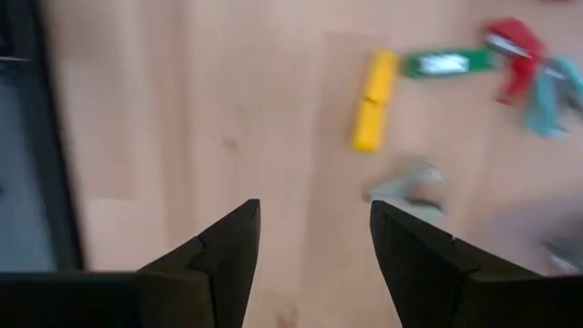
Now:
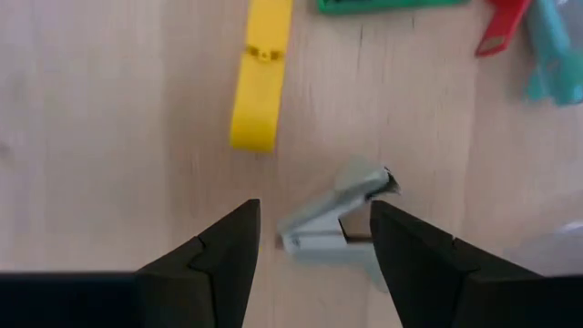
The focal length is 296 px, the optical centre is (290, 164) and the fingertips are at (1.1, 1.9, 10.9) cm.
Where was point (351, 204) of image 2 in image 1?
[411, 182]
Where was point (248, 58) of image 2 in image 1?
[368, 104]
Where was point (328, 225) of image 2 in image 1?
[397, 192]
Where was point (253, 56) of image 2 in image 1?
[372, 105]
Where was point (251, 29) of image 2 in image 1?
[373, 90]
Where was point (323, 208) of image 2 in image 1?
[395, 183]
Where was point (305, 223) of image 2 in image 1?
[384, 190]
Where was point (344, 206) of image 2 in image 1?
[407, 183]
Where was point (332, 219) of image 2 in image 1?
[399, 189]
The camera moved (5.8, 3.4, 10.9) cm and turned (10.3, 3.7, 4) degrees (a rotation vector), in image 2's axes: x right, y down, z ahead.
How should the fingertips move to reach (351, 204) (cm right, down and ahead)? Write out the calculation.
Match in image 1: (411, 182)
Lens distortion: small
With the camera's turn undone = (411, 182) rotated by (-10.3, -3.7, -4) degrees = (395, 227)
Shift in x = 395 - 351 = 44 px
Pixels from centre = 395 - 290 = 105 px
Depth = (focal length * move right - pixels from centre * move ahead) / shift = (296 * 5.8 - 105 * 10.9) / 44 = (1716.8 - 1144.5) / 44 = 572.3 / 44 = 13.0 cm
Right of the camera = (x - centre x) * depth / focal length = (351 - 290) * 13.0 / 296 = 2.7 cm
Down from the camera = (y - centre y) * depth / focal length = (204 - 164) * 13.0 / 296 = 1.8 cm
From the fingertips = (right, down, depth) - fingertips = (2.7, 1.8, 13.0) - (1.1, 1.9, 10.9) = (1.6, -0.1, 2.1) cm
Between the fingers? no
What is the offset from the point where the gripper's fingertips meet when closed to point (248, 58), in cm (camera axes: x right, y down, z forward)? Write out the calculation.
Match in image 1: (368, 104)
Lens distortion: small
With the camera's turn undone = (368, 104) rotated by (-10.3, -3.7, -4) degrees = (344, 154)
Shift in x = 344 - 248 = 96 px
Pixels from centre = 344 - 290 = 54 px
Depth = (focal length * move right - pixels from centre * move ahead) / shift = (296 * 5.8 - 54 * 10.9) / 96 = (1716.8 - 588.6) / 96 = 1128.2 / 96 = 11.8 cm
Right of the camera = (x - centre x) * depth / focal length = (248 - 290) * 11.8 / 296 = -1.7 cm
Down from the camera = (y - centre y) * depth / focal length = (58 - 164) * 11.8 / 296 = -4.2 cm
From the fingertips = (right, down, depth) - fingertips = (-1.7, -4.2, 11.8) - (1.1, 1.9, 10.9) = (-2.8, -6.1, 0.9) cm
Between the fingers? no
